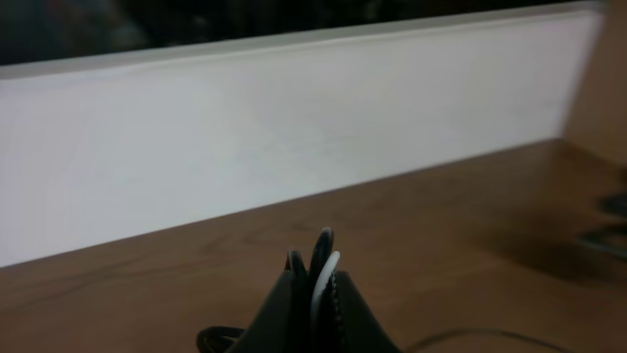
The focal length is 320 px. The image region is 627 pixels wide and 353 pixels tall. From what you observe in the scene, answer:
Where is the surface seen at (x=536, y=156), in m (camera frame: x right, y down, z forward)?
(0.640, -0.059, 0.916)

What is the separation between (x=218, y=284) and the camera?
59.4cm

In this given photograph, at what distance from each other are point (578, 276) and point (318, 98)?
0.598m

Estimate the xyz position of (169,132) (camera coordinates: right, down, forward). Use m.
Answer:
(-0.291, -0.088, 0.632)

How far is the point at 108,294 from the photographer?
0.587m

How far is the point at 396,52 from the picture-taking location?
2.302ft

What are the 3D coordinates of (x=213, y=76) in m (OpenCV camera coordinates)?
(-0.196, -0.190, 0.605)

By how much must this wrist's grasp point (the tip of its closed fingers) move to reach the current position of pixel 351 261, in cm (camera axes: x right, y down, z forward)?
(7.0, 13.2, 53.0)

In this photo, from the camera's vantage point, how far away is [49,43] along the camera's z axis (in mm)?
574

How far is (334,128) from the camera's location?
0.745m

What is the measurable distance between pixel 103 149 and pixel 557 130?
1231 mm

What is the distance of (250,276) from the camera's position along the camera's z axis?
0.608 m

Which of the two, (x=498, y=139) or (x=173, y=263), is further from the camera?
(x=498, y=139)

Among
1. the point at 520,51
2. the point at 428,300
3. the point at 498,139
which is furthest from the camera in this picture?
the point at 498,139

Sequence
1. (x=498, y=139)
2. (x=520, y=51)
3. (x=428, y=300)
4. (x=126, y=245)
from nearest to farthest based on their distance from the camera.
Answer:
(x=428, y=300), (x=126, y=245), (x=520, y=51), (x=498, y=139)

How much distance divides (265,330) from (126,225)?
760mm

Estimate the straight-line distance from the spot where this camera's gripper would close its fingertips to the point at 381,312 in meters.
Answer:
0.489

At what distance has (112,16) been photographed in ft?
1.911

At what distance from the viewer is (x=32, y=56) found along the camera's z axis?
575 mm

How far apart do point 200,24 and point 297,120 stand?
0.272 metres

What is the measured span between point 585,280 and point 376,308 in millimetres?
379

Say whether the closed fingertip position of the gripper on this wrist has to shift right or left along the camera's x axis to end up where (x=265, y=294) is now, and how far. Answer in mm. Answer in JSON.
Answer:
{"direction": "left", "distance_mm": 91}

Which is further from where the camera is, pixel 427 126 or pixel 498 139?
pixel 498 139

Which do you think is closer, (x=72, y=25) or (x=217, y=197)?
(x=72, y=25)

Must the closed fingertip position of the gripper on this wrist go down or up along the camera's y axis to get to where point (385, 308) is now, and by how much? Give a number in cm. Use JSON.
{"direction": "down", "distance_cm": 18.8}

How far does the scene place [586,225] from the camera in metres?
0.676

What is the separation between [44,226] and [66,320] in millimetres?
215
